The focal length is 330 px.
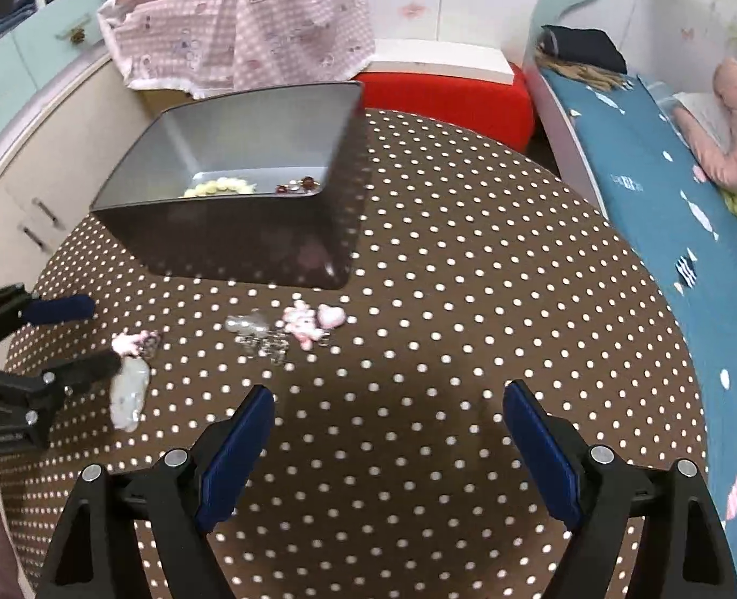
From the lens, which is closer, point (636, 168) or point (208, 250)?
point (208, 250)

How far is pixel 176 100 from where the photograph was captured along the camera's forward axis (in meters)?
0.711

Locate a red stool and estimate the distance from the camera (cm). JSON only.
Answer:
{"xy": [445, 97], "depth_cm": 100.6}

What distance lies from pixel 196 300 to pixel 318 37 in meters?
0.957

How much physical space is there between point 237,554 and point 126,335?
0.146m

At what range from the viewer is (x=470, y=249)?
0.181 metres

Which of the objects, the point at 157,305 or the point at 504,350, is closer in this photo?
the point at 504,350

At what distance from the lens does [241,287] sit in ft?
0.592

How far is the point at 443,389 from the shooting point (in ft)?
0.482

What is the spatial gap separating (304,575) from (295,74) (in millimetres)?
946

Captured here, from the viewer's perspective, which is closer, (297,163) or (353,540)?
(353,540)

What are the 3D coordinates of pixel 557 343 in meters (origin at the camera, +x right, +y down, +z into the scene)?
(0.097, 0.023, 0.151)

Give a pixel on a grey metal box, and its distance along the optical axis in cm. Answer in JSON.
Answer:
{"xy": [220, 248], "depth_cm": 15.1}

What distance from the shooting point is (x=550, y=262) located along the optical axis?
0.568 ft

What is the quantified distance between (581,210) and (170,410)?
0.286 m

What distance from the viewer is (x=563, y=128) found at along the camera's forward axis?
2.528 feet

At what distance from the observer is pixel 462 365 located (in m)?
0.151

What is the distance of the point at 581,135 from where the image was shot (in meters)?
0.695

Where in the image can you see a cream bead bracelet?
(220, 187)

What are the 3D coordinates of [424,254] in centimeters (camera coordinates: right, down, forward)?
(3.1, -2.5, 18.2)

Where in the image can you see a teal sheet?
[713, 248]
